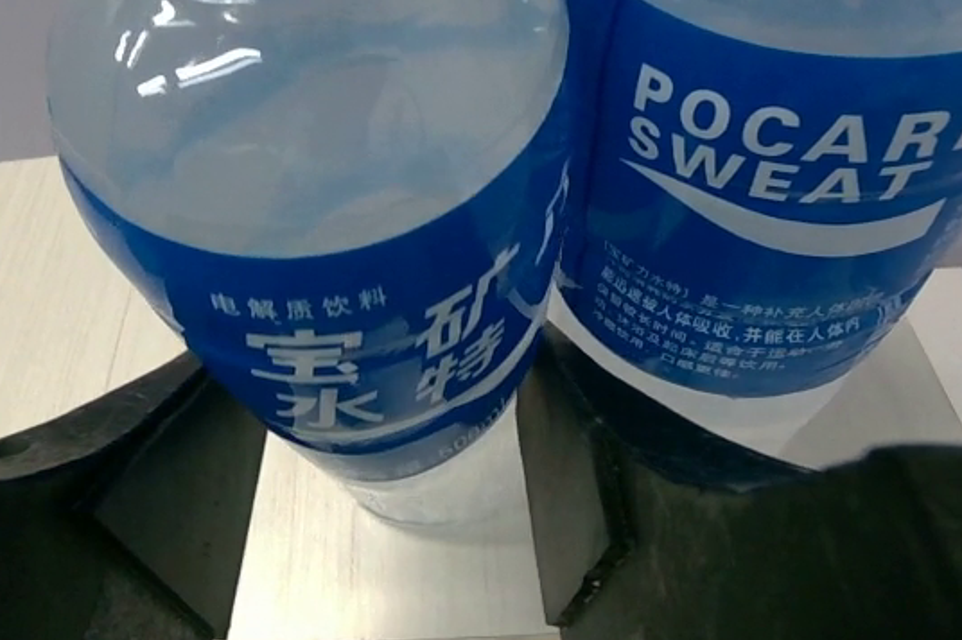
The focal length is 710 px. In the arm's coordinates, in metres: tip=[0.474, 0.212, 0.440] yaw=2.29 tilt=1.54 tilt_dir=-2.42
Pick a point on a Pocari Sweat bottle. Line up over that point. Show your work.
Pocari Sweat bottle: at (309, 42)
Going straight down, the gripper lands at: (438, 453)
Error right in the picture ≈ 0.009 m, ignoring height (the point only appears left of the landing spot because of the viewpoint)
Error up in the picture ≈ -0.026 m, ignoring height (the point only appears above the landing spot because of the viewpoint)
Picture right, in the arm's axes = (cos(yaw), sin(yaw)) = (cos(2.29), sin(2.29)) = (-0.659, 0.752)
Picture up, in the arm's axes = (-sin(yaw), cos(yaw)) = (-0.752, -0.659)
Move = error right × picture right + error up × picture up = 0.009 × (-0.659, 0.752) + (-0.026) × (-0.752, -0.659) = (0.014, 0.024) m
Target = tip + move = (0.474, 0.212) + (0.014, 0.024) = (0.488, 0.236) m
Length of the move = √(0.014² + 0.024²) = 0.028 m
Lined up before the move (within 0.02 m)? 0.028 ≥ 0.02, so no
